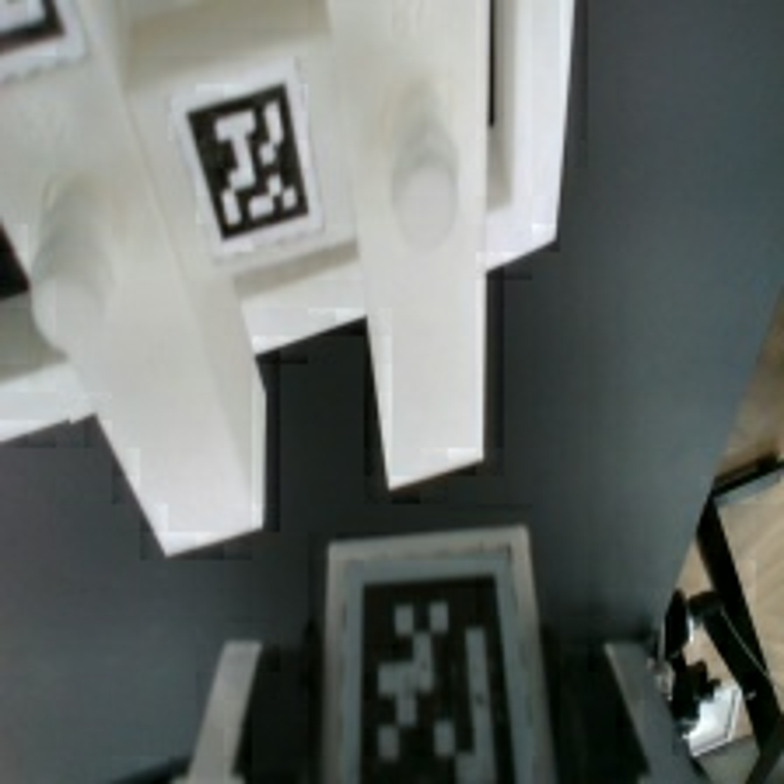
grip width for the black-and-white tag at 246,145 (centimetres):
2.4
